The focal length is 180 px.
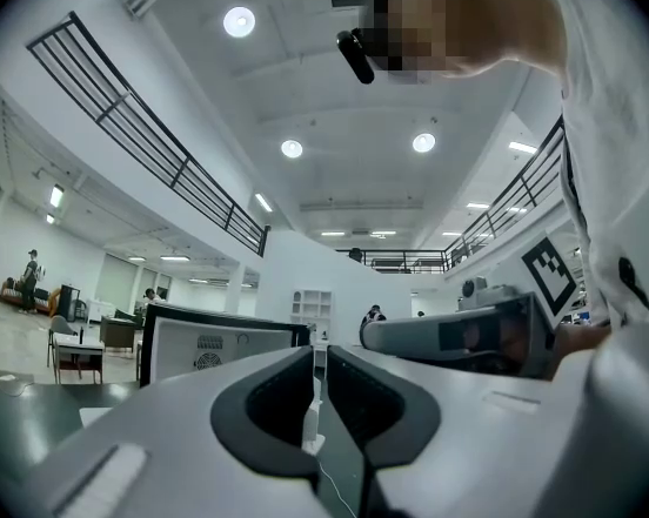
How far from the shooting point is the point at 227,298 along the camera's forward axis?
11.901 ft

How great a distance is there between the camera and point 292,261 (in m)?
4.621

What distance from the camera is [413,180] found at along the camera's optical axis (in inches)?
203.76

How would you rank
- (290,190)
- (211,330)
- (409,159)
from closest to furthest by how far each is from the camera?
1. (211,330)
2. (409,159)
3. (290,190)

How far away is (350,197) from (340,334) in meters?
4.734

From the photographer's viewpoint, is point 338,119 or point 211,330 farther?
point 338,119

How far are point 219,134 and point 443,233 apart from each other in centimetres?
894.3

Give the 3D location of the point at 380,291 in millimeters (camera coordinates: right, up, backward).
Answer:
(1330, -784, -4078)

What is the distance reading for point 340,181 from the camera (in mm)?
5658

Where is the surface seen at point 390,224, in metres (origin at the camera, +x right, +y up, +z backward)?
(2.916, 1.511, -7.471)

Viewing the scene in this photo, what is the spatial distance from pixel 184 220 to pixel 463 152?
6.682 metres

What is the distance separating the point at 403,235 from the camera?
801.0 centimetres

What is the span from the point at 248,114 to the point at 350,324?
5.772 m

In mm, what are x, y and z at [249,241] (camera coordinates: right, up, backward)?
(-2013, 482, -4583)

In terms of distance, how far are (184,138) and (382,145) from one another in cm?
461.1

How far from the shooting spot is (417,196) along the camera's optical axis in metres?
5.765

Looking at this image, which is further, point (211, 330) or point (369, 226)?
point (369, 226)

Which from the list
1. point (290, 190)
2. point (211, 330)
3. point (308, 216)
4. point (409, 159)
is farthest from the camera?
point (308, 216)

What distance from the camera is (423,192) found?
553.3 centimetres

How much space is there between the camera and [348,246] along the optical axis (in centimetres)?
859.2

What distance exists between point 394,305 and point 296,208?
5250 mm

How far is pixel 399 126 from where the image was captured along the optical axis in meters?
3.685

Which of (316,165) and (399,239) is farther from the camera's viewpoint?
(399,239)
